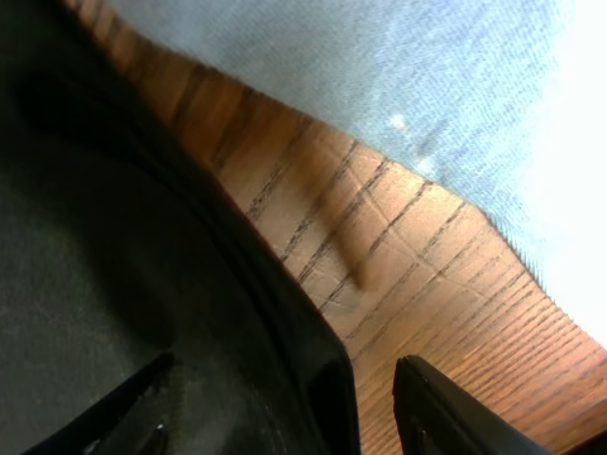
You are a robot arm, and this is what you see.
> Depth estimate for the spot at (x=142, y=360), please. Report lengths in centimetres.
11.0 centimetres or so.
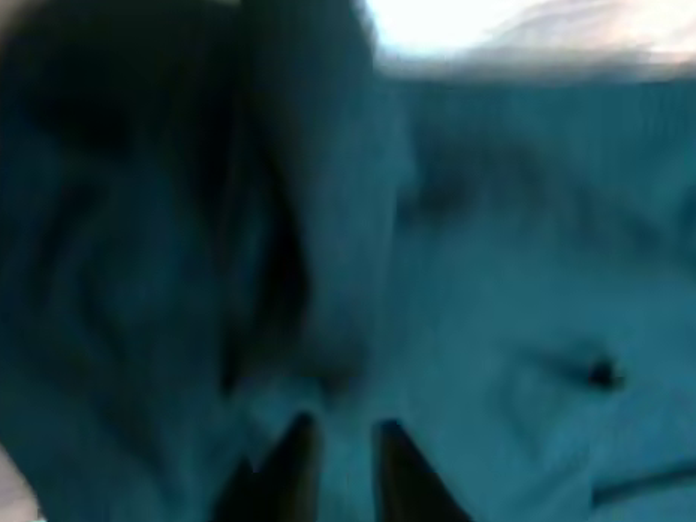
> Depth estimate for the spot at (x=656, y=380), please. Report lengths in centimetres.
22.9 centimetres or so.
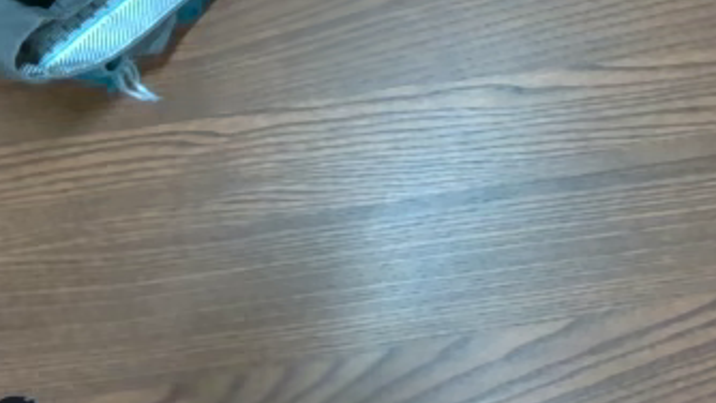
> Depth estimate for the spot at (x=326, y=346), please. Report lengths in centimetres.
43.4 centimetres or so.
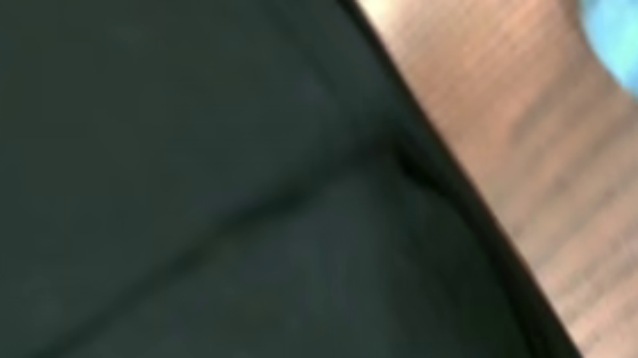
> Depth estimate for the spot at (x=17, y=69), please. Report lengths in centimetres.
22.9 centimetres or so.
